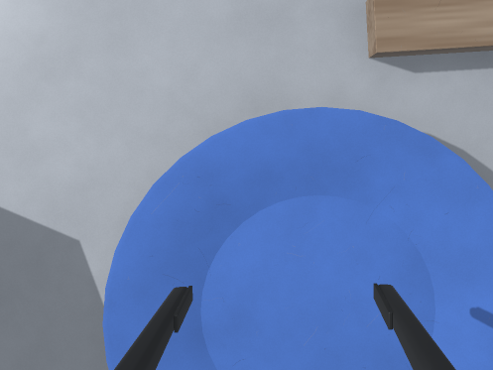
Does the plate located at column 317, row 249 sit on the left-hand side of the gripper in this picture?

No

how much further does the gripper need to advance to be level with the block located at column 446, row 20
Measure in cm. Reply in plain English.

9.9 cm.

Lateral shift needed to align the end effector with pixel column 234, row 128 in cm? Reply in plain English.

Something like 2.7 cm to the left.

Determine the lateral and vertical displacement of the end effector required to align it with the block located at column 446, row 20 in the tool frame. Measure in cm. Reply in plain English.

8.9 cm to the right and 10.7 cm up, roughly.

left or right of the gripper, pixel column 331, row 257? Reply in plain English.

Right!

